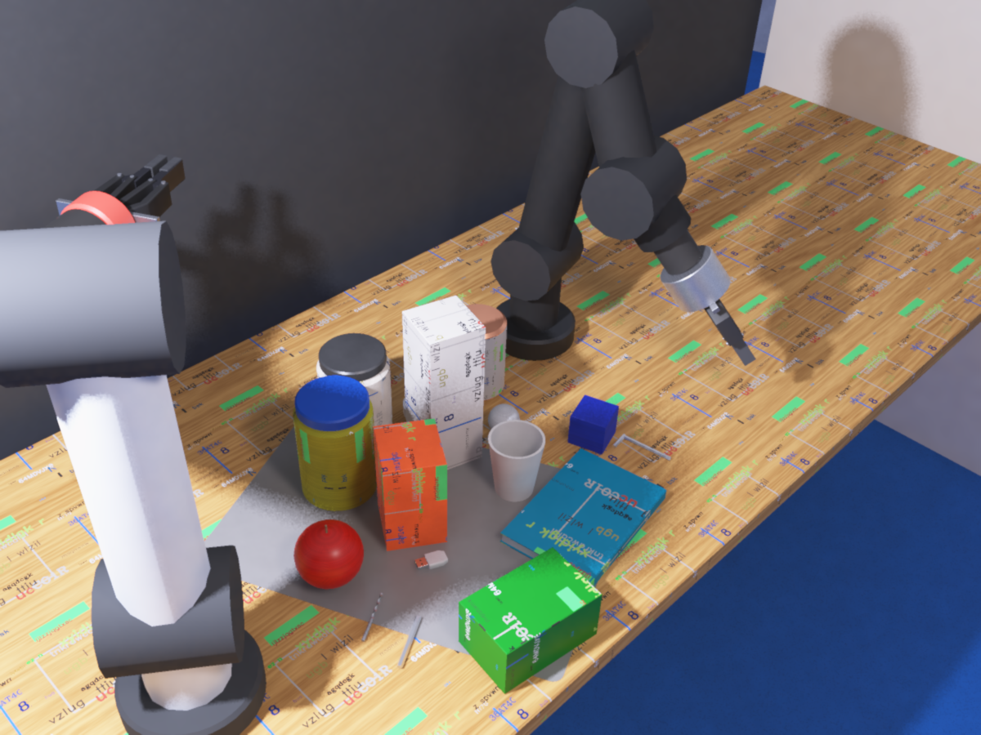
The range offset of point (396, 402) beyond the jar at (335, 443) is 227 mm.
From the camera's viewpoint, the farther of the cup at (513, 469) and point (248, 635) is the cup at (513, 469).
Of point (573, 588) and the cube at (593, 424), the one with the larger depth is the cube at (593, 424).
Comparing how far point (978, 477) and the book at (585, 514) are from the camera, the nearer is the book at (585, 514).
From where the picture was taken, point (515, 369) is about 1403 mm away.
